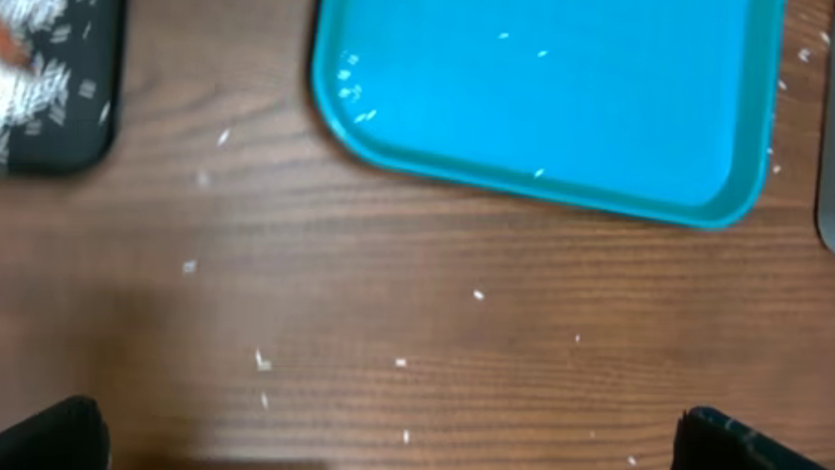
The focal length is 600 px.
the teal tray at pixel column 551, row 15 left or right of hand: right
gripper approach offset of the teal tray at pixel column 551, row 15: 299 mm
